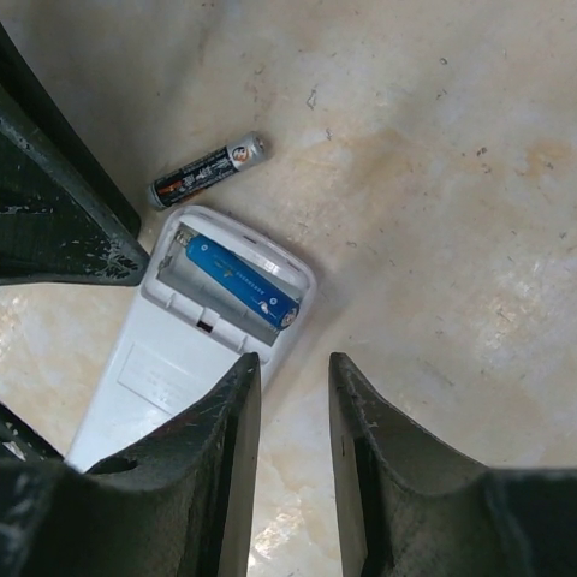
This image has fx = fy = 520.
Question: How far would the fingers have to move in a straight line to touch the dark battery at [176, 186], in cm? Roughly is fine.
Answer: 7

Question: Are my finger tips less than 3 centimetres off from the blue battery at [214, 259]? Write 1 for yes and 0 for no.
Answer: 0

